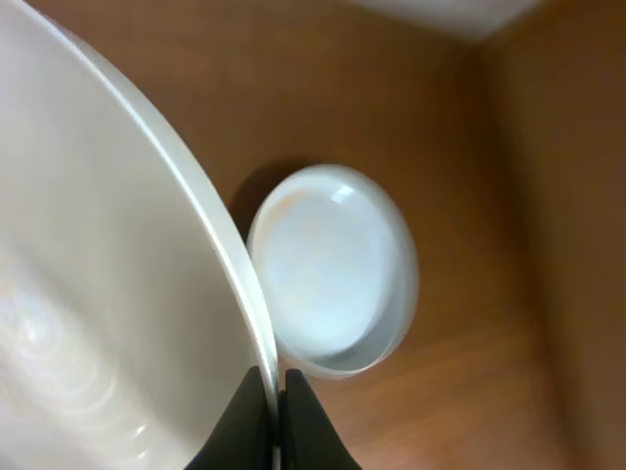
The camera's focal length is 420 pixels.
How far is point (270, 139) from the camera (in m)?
0.41
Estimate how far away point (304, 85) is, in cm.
45.4
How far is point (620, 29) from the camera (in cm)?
54.5
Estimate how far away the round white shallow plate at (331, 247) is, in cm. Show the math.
Real span ≈ 19.4 cm
Opposite edges: (307, 167), (367, 368)
Span in the image = √((367 − 307)² + (368 − 167)²) = 210 px
Depth = focal length × real span ÷ span in the image = 420 × 19.4 ÷ 210 = 38.8 cm
